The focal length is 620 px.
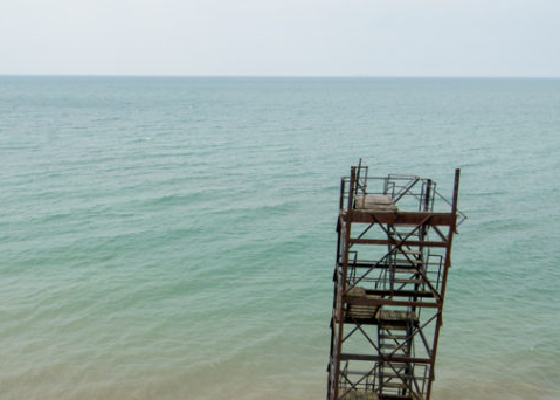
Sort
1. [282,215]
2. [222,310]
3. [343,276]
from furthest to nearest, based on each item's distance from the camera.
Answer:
[282,215]
[222,310]
[343,276]

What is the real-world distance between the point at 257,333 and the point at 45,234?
23.6m

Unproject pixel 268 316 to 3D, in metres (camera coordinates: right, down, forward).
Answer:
(-0.71, 6.87, 35.53)

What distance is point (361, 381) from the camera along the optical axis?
705 inches

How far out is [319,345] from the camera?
107 feet

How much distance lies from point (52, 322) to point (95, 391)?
25.4 feet

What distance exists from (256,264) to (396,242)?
29.9 m

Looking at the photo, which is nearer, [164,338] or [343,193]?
[343,193]

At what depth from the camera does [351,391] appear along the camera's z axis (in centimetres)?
1549

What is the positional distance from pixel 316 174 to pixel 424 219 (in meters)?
59.9

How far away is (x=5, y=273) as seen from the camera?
4045 centimetres

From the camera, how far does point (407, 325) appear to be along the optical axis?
51.3 feet

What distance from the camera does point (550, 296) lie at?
130 ft

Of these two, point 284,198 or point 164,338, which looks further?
point 284,198

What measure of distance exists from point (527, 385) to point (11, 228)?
39901mm

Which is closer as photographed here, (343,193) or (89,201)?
(343,193)

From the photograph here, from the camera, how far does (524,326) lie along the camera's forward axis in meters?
35.4

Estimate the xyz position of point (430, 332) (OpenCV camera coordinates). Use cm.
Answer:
(874, 780, 3565)

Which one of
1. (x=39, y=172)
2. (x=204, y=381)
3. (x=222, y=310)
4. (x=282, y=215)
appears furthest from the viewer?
(x=39, y=172)

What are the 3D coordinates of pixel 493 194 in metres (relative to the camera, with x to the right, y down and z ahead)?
(22.31, -0.27, 66.46)

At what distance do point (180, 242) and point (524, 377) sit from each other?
2689cm

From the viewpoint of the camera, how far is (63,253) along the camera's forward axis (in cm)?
4451

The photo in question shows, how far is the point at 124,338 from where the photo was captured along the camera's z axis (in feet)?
107
